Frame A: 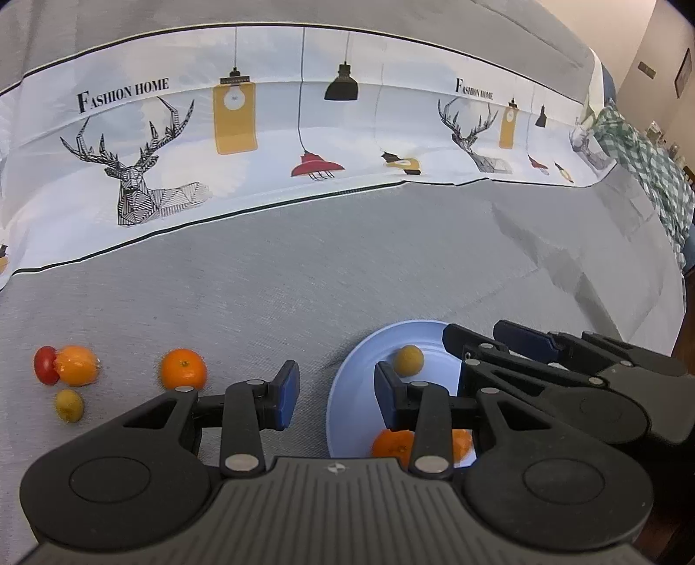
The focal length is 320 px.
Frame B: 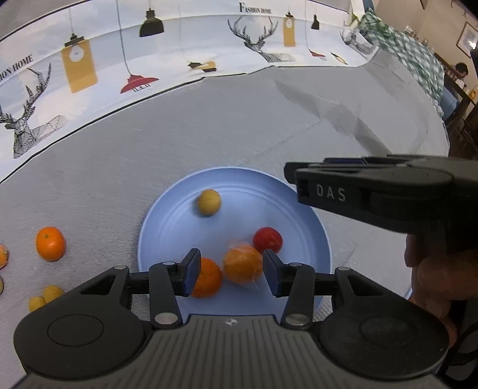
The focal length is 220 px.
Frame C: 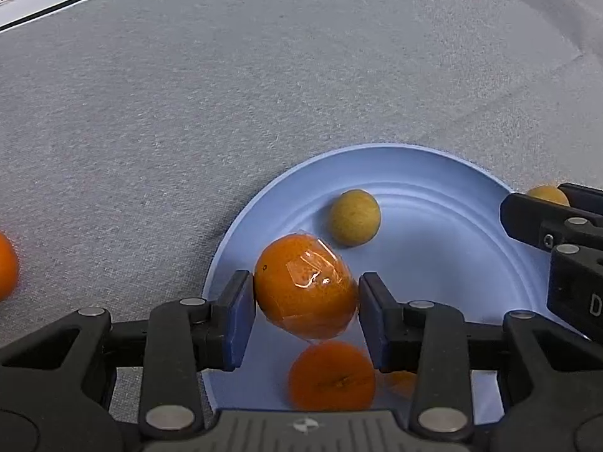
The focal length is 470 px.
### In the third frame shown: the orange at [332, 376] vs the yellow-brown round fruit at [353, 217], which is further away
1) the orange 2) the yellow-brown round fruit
2

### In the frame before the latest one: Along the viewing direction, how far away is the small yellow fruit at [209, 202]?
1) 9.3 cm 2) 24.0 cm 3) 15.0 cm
2

